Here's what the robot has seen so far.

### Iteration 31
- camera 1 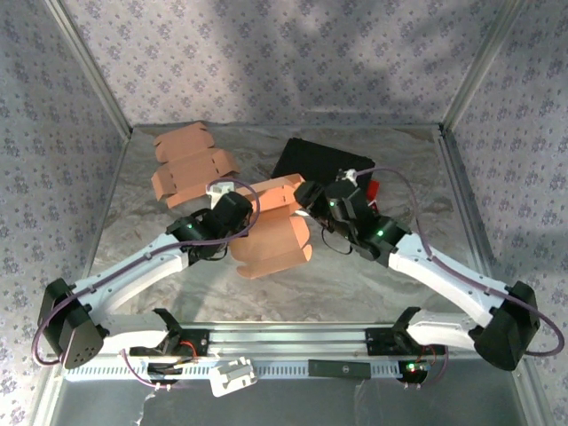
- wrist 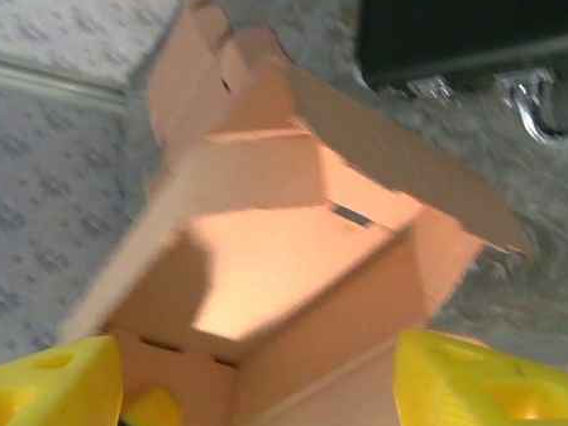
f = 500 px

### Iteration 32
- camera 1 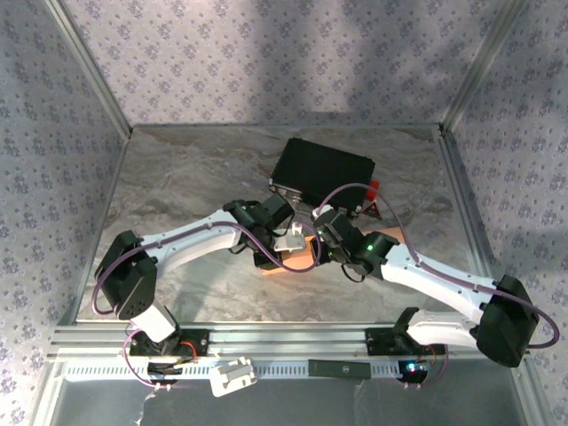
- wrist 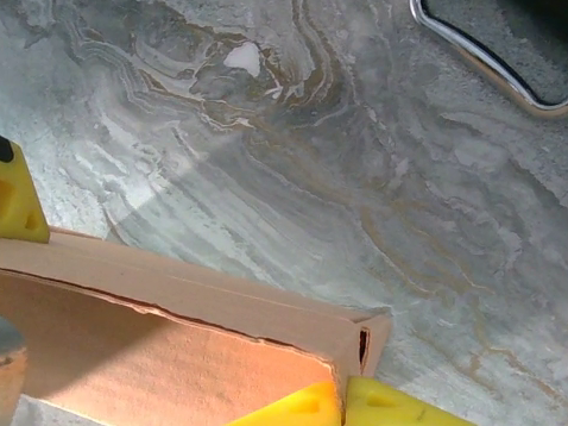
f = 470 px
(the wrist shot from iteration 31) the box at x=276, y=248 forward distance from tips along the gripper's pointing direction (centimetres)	11.0
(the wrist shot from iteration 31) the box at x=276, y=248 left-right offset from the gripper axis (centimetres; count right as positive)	1.0
